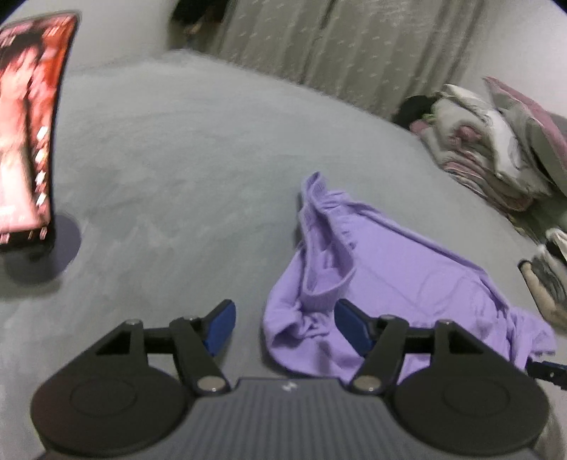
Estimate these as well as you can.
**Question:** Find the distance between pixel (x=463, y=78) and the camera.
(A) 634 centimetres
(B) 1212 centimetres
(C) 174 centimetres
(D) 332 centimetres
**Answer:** (C)

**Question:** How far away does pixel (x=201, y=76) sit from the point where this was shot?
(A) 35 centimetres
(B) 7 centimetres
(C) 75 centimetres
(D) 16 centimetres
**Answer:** (C)

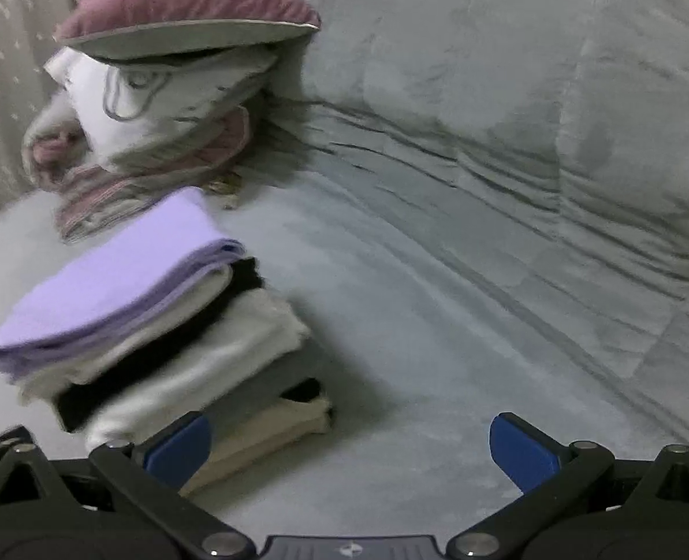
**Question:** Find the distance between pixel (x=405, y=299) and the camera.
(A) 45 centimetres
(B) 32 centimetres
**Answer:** (A)

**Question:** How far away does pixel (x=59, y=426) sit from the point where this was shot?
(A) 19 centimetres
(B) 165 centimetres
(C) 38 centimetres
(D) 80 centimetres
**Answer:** (C)

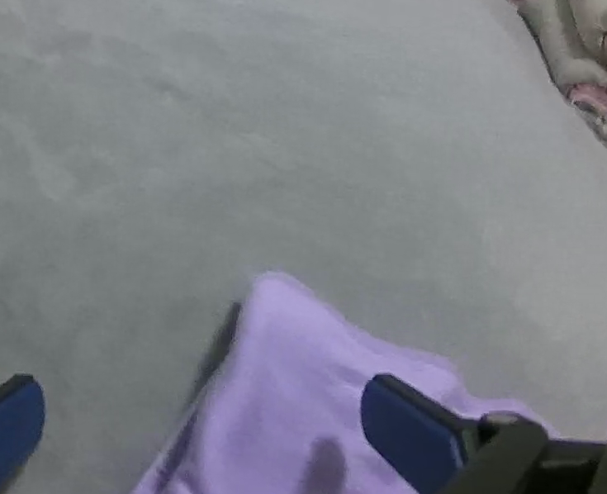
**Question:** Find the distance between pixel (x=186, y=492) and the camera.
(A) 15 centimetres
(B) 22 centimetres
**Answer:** (A)

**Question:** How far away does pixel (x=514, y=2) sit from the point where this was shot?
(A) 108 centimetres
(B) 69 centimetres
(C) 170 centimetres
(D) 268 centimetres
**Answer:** (C)

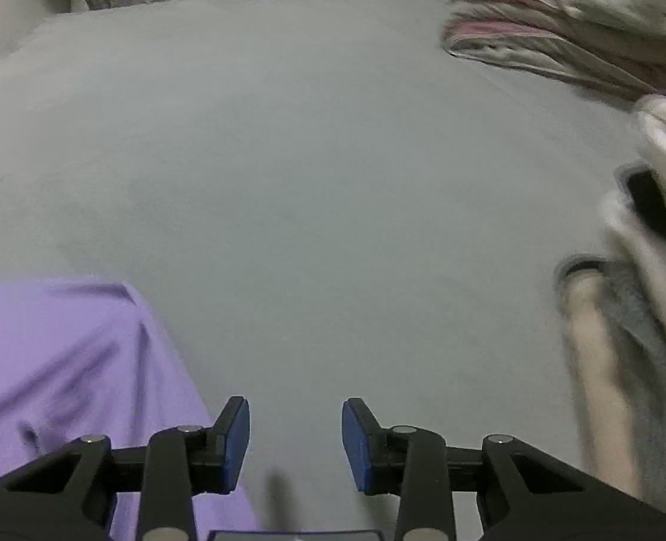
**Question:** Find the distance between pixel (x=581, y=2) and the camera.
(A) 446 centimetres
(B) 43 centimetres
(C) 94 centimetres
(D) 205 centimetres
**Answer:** (B)

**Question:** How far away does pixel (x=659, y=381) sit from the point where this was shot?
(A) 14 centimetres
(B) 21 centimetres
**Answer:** (A)

